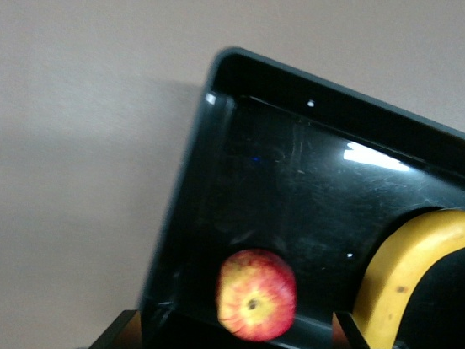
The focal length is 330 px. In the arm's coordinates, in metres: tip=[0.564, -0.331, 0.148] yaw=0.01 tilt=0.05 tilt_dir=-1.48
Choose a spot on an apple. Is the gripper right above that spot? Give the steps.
Apple: at (256, 293)
Spot straight below the gripper: (243, 268)
Error right in the picture ≈ 0.010 m
Error up in the picture ≈ -0.019 m
Picture right, in the arm's axes = (cos(yaw), sin(yaw)) = (cos(0.01), sin(0.01)) = (1.000, 0.010)
Picture up, in the arm's axes = (-sin(yaw), cos(yaw)) = (-0.010, 1.000)
Move = error right * picture right + error up * picture up = 0.010 * (1.000, 0.010) + (-0.019) * (-0.010, 1.000) = (0.010, -0.019) m
Goal = tip + move = (0.564, -0.331) + (0.010, -0.019) = (0.574, -0.350) m
Length of the move = sqrt(0.010^2 + (-0.019)^2) = 0.021 m
Lined up (within 0.02 m)? 0.021 >= 0.02, so no
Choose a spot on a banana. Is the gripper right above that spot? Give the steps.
Banana: at (406, 269)
Spot straight below the gripper: (243, 268)
Error right in the picture ≈ 0.138 m
Error up in the picture ≈ -0.009 m
Picture right, in the arm's axes = (cos(yaw), sin(yaw)) = (cos(0.01), sin(0.01)) = (1.000, 0.010)
Picture up, in the arm's axes = (-sin(yaw), cos(yaw)) = (-0.010, 1.000)
Move = error right * picture right + error up * picture up = 0.138 * (1.000, 0.010) + (-0.009) * (-0.010, 1.000) = (0.138, -0.008) m
Goal = tip + move = (0.564, -0.331) + (0.138, -0.008) = (0.702, -0.339) m
Length of the move = sqrt(0.138^2 + (-0.008)^2) = 0.138 m
Lined up (within 0.02 m)? 0.138 >= 0.02, so no
